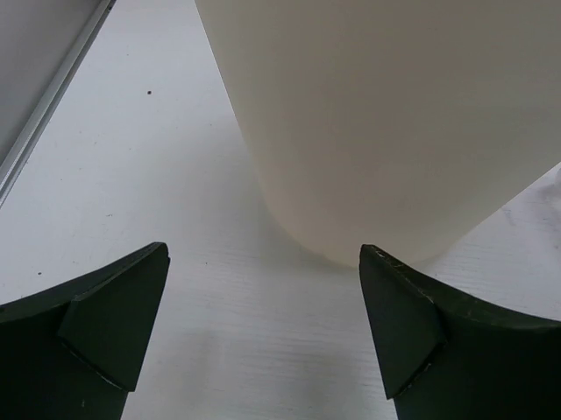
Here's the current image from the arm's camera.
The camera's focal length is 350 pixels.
> Please estimate how far point <60, 236> lies from point <412, 86>. Answer in centimetres.
It comes to 25.8 centimetres.
> what is distance of point <412, 86> to the camera
Answer in centimetres.
8.9 centimetres.
> What's the spatial distance between point <229, 381> and point <502, 100> (centimetres)?
Estimated: 18.7 centimetres.
> Who's closer to the camera, point <537, 82> or point <60, 236>?
Point <537, 82>, it seems.
> For this image, determine the depth of point <416, 146>. Answer in centimetres.
It's 10.9 centimetres away.
> depth from camera for point <502, 100>
Answer in centimetres.
Maybe 9.0 centimetres.
> How far is point <500, 93> from me, looking through this camera (centimetres)?
8.8 centimetres, roughly.
> Can you tell how far point <229, 381> is from the camera (centimetres)?
Somewhere near 19.8 centimetres.
